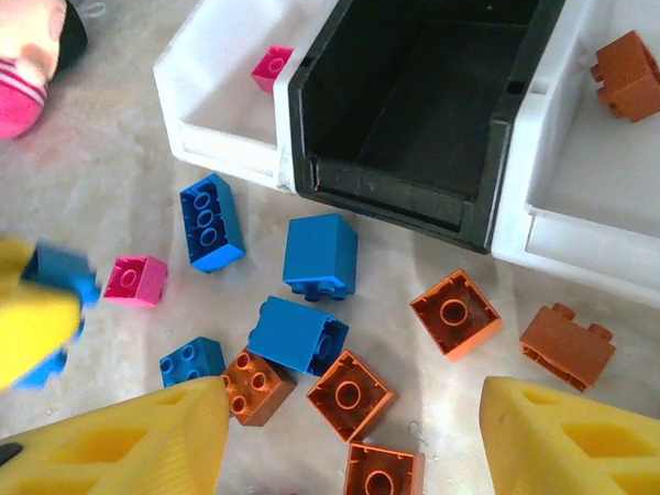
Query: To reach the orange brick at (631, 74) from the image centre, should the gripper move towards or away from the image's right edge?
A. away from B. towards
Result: B
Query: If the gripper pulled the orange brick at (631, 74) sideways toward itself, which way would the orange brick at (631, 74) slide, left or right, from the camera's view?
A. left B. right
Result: A
